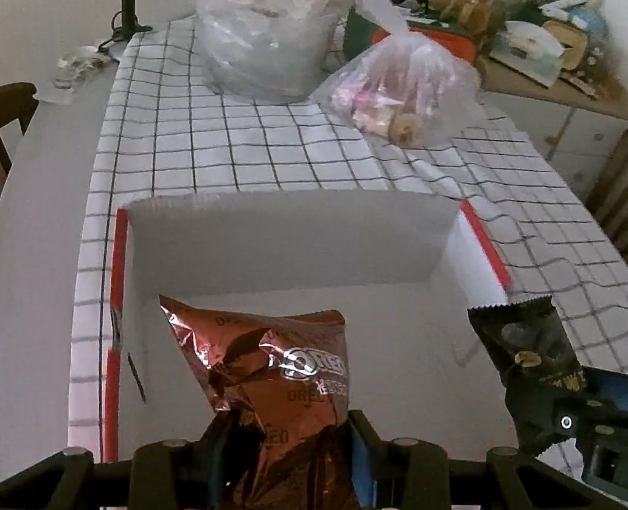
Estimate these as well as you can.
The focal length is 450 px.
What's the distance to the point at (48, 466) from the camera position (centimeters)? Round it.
~7 cm
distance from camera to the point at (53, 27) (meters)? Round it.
~0.78 m
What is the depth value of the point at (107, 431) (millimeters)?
~202 mm
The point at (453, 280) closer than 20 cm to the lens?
nope
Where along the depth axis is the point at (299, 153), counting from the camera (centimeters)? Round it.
~58 cm
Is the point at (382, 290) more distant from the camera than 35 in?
nope
